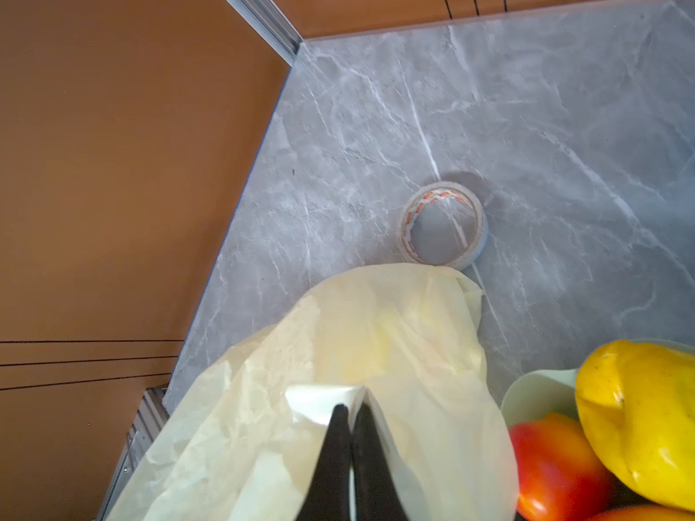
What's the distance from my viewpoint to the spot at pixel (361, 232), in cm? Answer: Roughly 39.0 centimeters from the viewpoint.
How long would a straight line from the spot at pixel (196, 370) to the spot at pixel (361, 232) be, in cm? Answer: My estimate is 39.6 centimeters.
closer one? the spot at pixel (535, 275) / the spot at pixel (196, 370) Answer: It looks like the spot at pixel (535, 275) is nearer.
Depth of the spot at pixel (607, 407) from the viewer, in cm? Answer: About 15.8 centimeters from the camera.
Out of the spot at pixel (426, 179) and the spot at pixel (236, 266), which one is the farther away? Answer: The spot at pixel (236, 266), I'd say.
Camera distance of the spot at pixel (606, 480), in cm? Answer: The depth is 15.8 centimeters.
